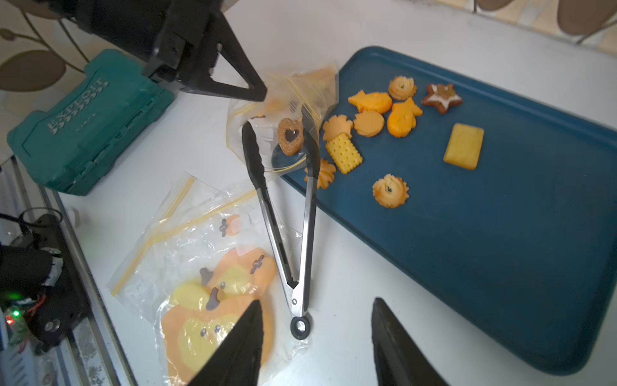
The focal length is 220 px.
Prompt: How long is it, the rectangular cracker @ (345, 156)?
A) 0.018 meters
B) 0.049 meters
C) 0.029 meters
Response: B) 0.049 meters

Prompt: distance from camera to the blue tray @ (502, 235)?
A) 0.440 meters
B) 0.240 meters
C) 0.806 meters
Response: B) 0.240 meters

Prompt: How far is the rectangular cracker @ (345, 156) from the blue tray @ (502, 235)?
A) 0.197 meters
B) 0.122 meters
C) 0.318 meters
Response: A) 0.197 meters

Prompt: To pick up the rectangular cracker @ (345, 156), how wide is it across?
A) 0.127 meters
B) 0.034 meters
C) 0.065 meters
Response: B) 0.034 meters

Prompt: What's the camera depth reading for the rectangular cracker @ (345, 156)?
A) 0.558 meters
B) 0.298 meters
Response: B) 0.298 meters

